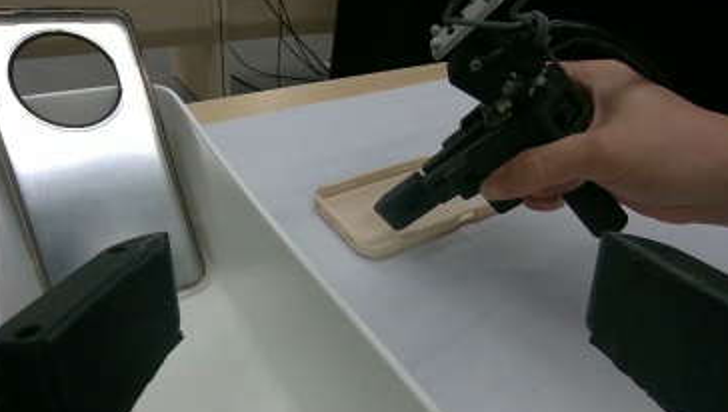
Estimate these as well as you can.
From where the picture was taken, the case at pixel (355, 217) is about 33.9 centimeters away.
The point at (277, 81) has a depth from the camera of 215.5 centimeters.
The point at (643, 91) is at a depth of 23.1 centimeters.
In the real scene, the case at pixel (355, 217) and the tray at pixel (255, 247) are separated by 15.5 centimeters, point to point.
